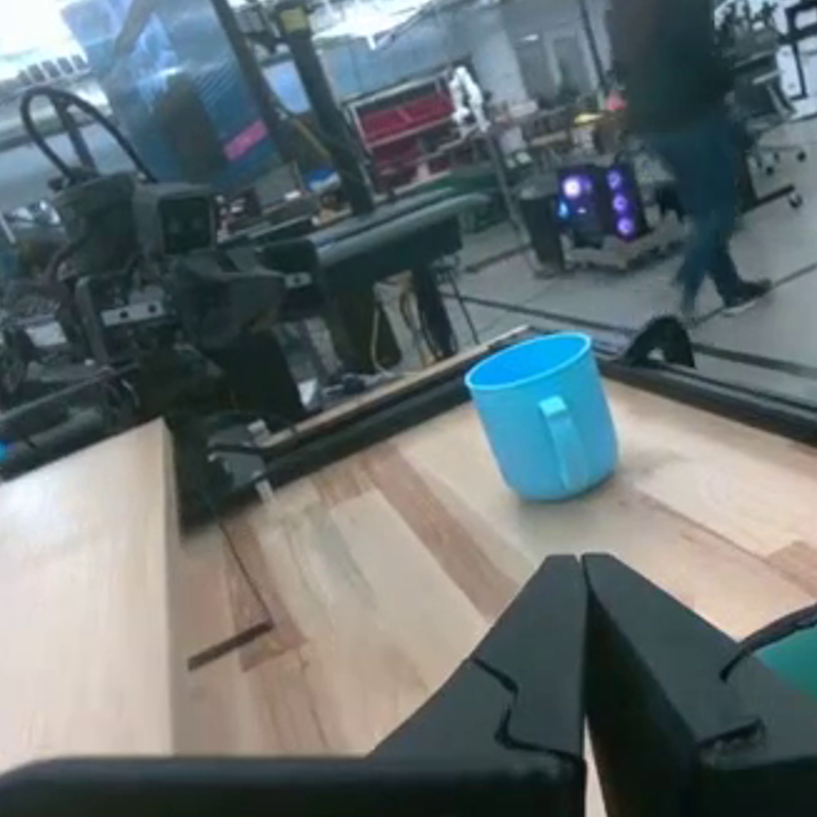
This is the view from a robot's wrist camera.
- fingertip-to-blue mug distance (centimetres): 38.3
